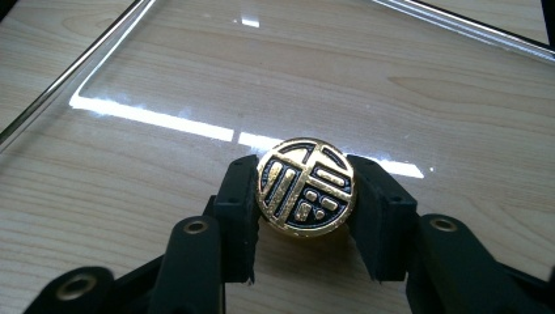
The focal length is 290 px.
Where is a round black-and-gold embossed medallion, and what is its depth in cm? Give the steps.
Position in the image: (305, 187)
Opposite edges: (306, 138), (306, 236)
Size in pixels = 236 - 138 = 98 px
Real size ≈ 3.0 cm
Distance from the camera = focal length · real size / size in pixels = 290 · 3.0 / 98 = 8.9 cm
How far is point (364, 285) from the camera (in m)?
0.106
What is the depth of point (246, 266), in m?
0.073
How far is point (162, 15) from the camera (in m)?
0.159
